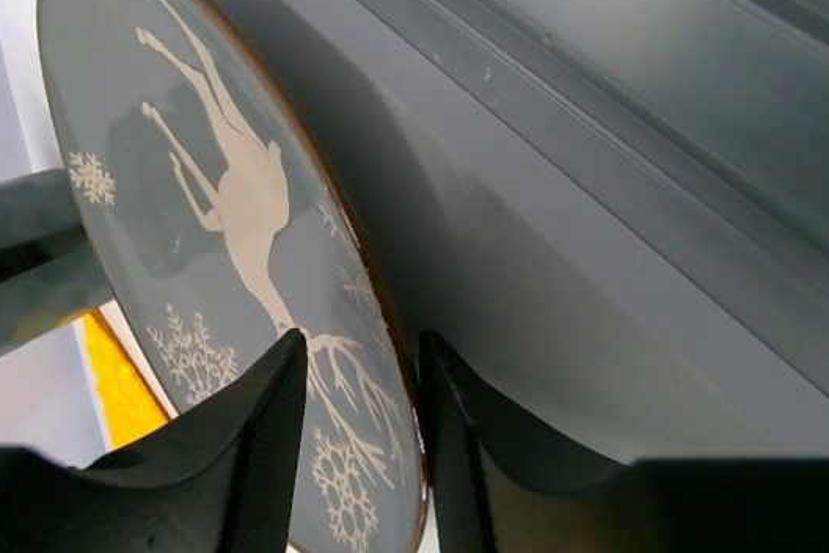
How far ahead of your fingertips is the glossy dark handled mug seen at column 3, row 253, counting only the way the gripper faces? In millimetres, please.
Roughly 100 millimetres

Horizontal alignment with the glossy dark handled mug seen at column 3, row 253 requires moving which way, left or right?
Left

